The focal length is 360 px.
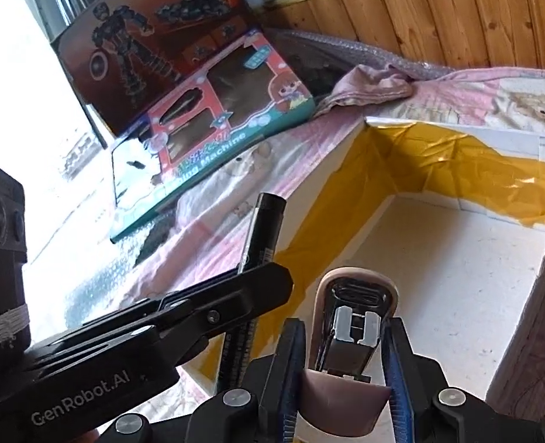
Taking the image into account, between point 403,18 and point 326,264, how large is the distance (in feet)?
1.669

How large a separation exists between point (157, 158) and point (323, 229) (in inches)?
19.54

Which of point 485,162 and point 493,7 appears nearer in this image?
point 485,162

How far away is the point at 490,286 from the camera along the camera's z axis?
290 millimetres

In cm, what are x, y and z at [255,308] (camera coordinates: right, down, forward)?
(-0.7, 3.4, 14.2)

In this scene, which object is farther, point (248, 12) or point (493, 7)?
point (248, 12)

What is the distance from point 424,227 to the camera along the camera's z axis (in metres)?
0.380

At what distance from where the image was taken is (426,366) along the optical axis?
88 millimetres

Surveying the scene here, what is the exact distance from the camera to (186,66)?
2.608ft

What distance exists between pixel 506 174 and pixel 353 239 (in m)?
0.184

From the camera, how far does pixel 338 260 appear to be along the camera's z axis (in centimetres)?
39.4

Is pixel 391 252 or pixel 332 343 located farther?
pixel 391 252

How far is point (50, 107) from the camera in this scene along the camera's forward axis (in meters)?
3.485

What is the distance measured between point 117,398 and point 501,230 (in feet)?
1.224

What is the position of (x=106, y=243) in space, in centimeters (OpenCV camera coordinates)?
(-35.2, 4.2, 70.4)

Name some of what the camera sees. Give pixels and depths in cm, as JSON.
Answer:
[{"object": "marker", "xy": [262, 222], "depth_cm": 15.9}, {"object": "pink stapler", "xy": [356, 310], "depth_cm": 11.4}]

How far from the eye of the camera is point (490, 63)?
0.518 metres

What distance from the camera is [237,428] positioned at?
7.3 centimetres
